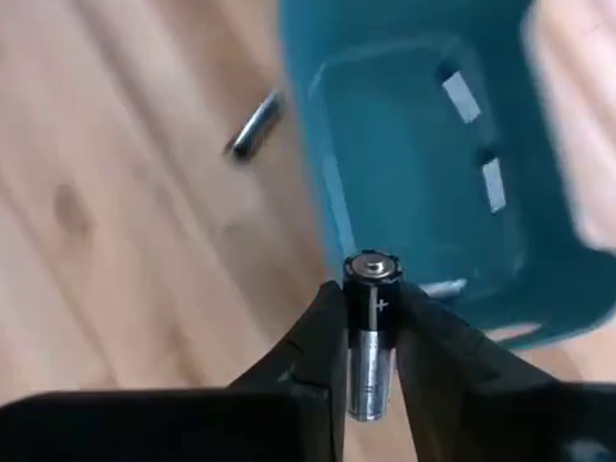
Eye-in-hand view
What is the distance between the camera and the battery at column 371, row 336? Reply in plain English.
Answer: The camera is 9.3 cm from the battery at column 371, row 336.
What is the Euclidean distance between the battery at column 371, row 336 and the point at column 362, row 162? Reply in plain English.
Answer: ~19.2 cm
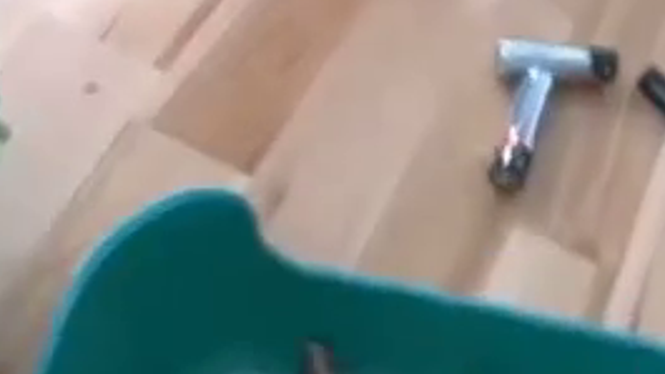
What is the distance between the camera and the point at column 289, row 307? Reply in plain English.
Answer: The camera is 23.7 cm from the point at column 289, row 307.
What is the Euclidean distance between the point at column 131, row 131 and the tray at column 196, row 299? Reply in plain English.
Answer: ~8.9 cm
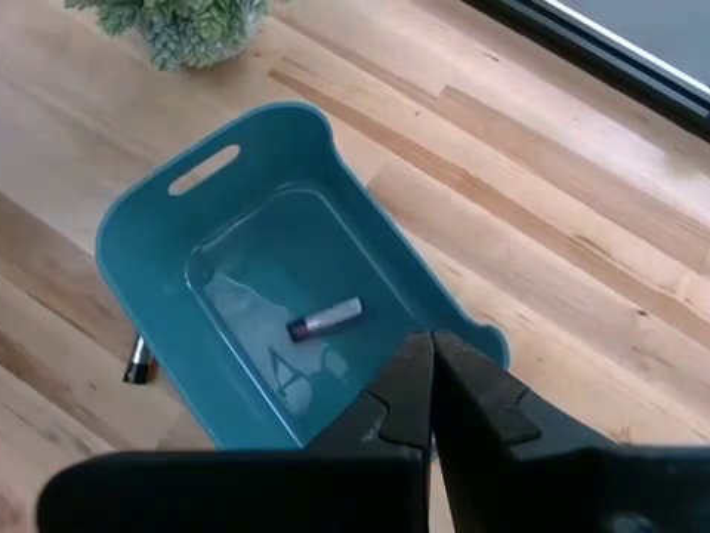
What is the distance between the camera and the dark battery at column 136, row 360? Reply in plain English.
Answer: The camera is 31.7 cm from the dark battery at column 136, row 360.
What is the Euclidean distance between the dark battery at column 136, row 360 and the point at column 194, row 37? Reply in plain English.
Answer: ~20.4 cm
